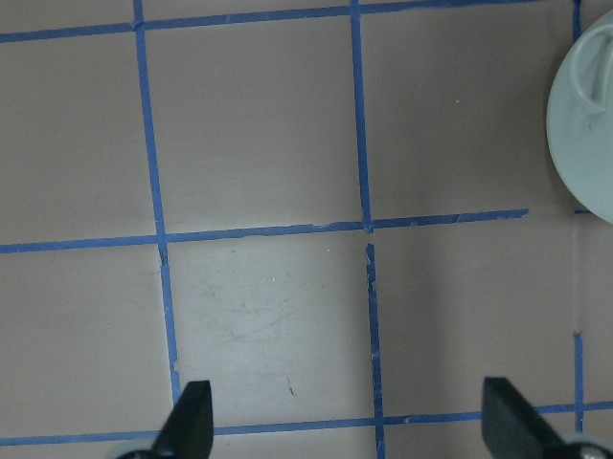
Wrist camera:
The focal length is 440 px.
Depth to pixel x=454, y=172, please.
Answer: That's 0.504 m.
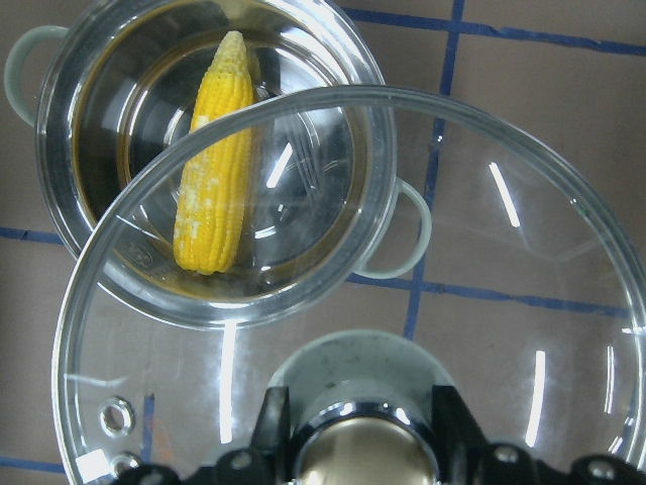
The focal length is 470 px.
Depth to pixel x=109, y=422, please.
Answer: That's 0.207 m.
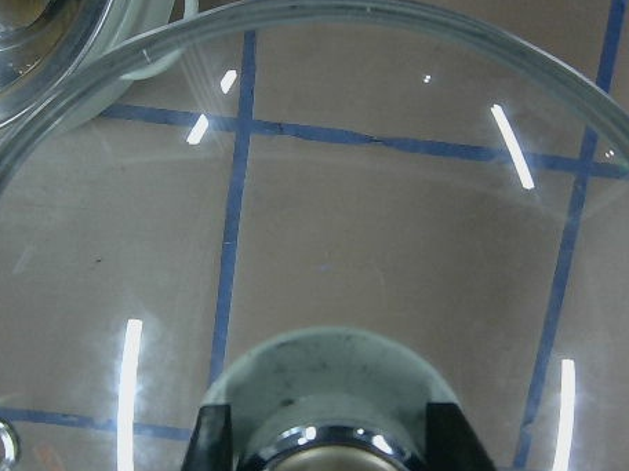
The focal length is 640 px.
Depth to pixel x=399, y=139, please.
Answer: That's 0.438 m.
